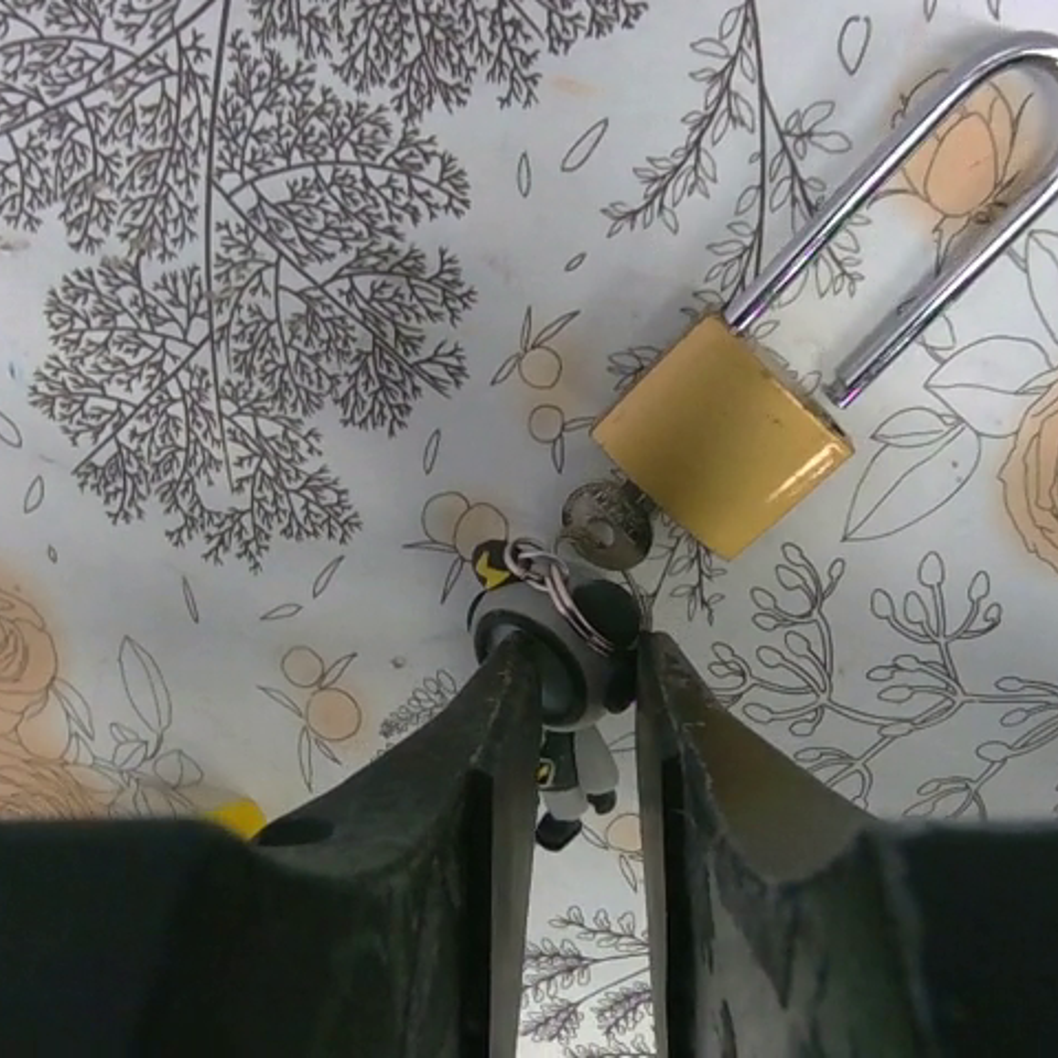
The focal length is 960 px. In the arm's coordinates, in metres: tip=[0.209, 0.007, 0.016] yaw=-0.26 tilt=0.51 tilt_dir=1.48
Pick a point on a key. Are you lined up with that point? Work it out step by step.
Key: pixel (607, 512)
Where the gripper would land: (588, 656)
Offset right in the image: about 0.001 m
Offset up in the image: about 0.019 m
Image right, in the arm's axes = (cos(yaw), sin(yaw)) = (cos(-0.26), sin(-0.26)) = (0.966, -0.257)
Image up, in the arm's axes = (-sin(yaw), cos(yaw)) = (0.257, 0.966)
Move = offset right * image right + offset up * image up = 0.001 * (0.966, -0.257) + 0.019 * (0.257, 0.966) = (0.006, 0.018) m
Goal = tip + move = (0.209, 0.007) + (0.006, 0.018) = (0.215, 0.025) m
Distance to move = sqrt(0.006^2 + 0.018^2) = 0.019 m
Lined up (within 0.02 m)? 0.019 < 0.02, so yes
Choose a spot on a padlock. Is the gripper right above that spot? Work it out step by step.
Padlock: pixel (717, 435)
Where the gripper would land: (588, 656)
Offset right in the image: about 0.018 m
Offset up in the image: about 0.036 m
Image right, in the arm's axes = (cos(yaw), sin(yaw)) = (cos(-0.26), sin(-0.26)) = (0.966, -0.257)
Image up, in the arm's axes = (-sin(yaw), cos(yaw)) = (0.257, 0.966)
Move = offset right * image right + offset up * image up = 0.018 * (0.966, -0.257) + 0.036 * (0.257, 0.966) = (0.027, 0.030) m
Goal = tip + move = (0.209, 0.007) + (0.027, 0.030) = (0.236, 0.037) m
Distance to move = sqrt(0.027^2 + 0.030^2) = 0.040 m
Lined up (within 0.02 m)? 0.040 >= 0.02, so no
